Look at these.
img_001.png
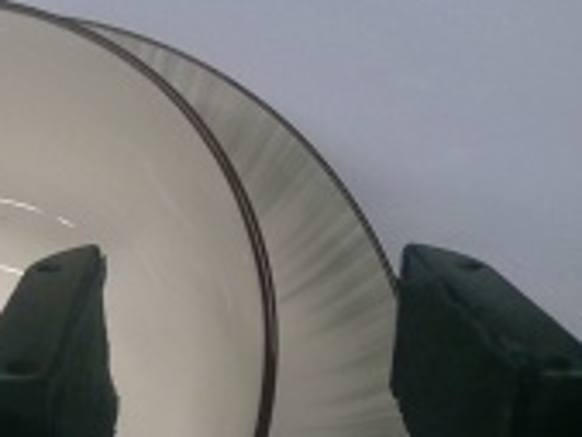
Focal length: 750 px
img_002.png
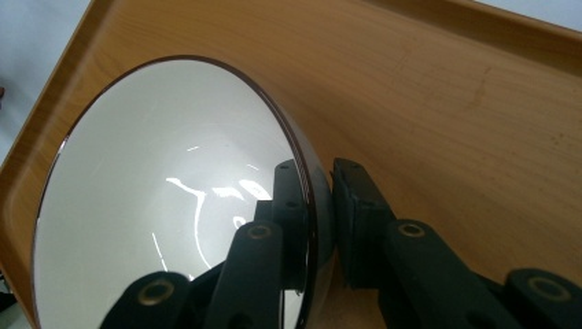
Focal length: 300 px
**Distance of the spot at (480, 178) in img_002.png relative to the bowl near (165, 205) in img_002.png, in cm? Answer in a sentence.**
The distance is about 12.9 centimeters.

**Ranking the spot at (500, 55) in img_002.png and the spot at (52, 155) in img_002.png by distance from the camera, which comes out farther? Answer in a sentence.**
It would be the spot at (52, 155) in img_002.png.

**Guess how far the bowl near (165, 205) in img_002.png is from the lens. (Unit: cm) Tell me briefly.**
About 12.9 centimeters from the camera.

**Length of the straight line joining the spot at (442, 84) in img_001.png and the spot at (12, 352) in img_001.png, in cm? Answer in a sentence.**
I get 16.4 centimeters.

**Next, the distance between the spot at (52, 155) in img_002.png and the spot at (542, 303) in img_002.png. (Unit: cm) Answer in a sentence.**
They're about 28.0 centimeters apart.

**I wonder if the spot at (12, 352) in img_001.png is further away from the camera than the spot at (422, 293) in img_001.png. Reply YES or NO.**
NO

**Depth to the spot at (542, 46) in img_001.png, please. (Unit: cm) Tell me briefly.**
Depth: 22.1 centimeters.

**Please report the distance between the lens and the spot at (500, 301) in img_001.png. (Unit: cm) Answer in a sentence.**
The depth is 8.7 centimeters.

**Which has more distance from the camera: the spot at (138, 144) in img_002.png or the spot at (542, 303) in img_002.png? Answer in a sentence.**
The spot at (138, 144) in img_002.png is further.

